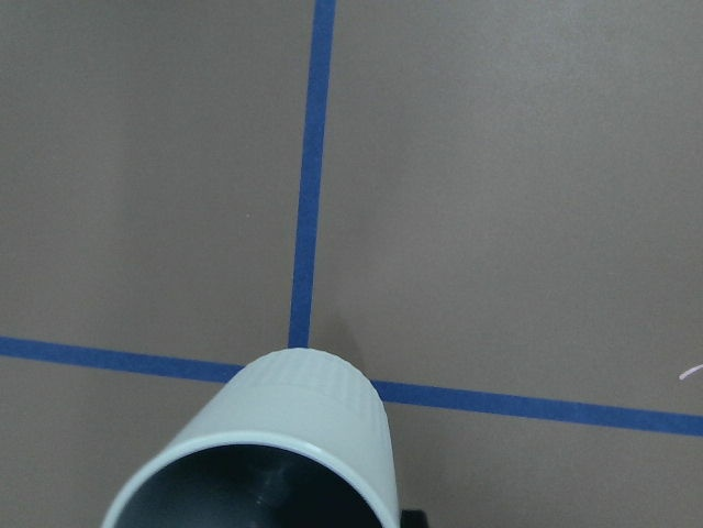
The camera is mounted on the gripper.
real distance point (509,334) to point (516,207): 2.4in.
point (516,207) depth from viewpoint: 9.5in.
depth to point (45,273): 10.0in.
est. distance point (575,46) to point (160,252): 8.7in.
point (509,334) depth value: 9.6in.
